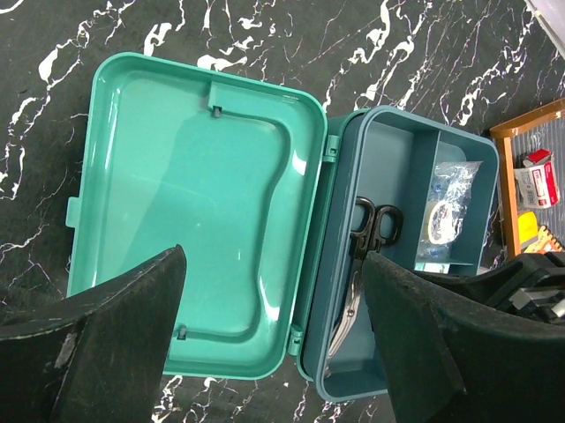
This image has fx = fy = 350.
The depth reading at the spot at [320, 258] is 251 mm.
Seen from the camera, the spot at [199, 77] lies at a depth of 241 mm.
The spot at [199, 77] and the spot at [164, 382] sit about 298 mm from each other.
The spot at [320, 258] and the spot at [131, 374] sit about 171 mm from each other.
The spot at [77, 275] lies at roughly 231 mm from the camera.
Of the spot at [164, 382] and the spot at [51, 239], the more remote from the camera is the spot at [164, 382].
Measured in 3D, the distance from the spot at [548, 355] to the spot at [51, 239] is 337 mm.
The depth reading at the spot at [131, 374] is 97 mm.
